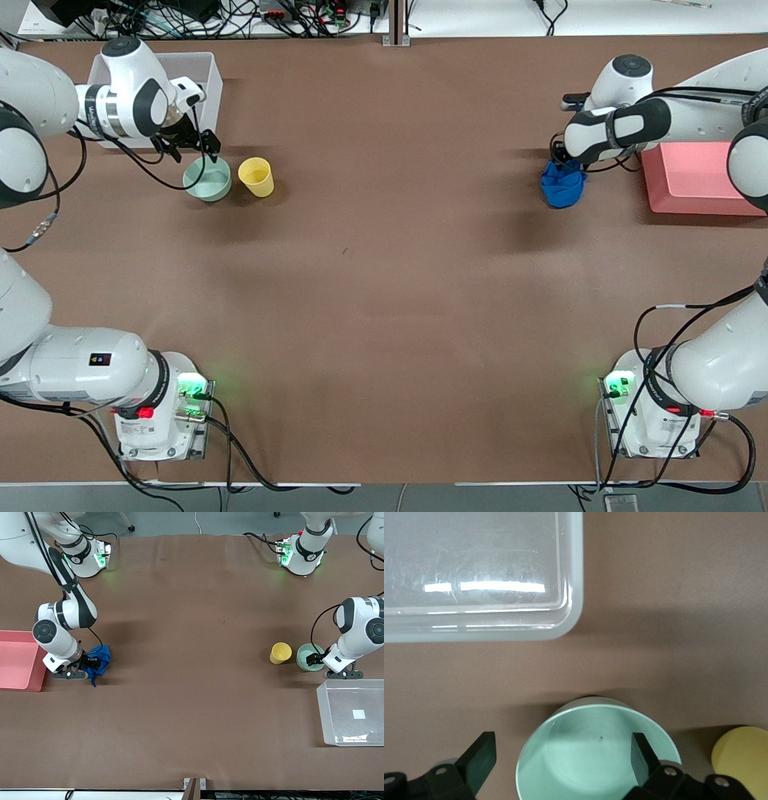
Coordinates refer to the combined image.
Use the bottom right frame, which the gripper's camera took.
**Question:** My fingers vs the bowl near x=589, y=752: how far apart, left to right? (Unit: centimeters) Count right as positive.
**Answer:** +2.0

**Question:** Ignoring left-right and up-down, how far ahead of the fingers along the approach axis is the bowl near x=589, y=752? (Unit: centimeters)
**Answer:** 3.3

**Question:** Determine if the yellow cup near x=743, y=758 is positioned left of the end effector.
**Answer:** No

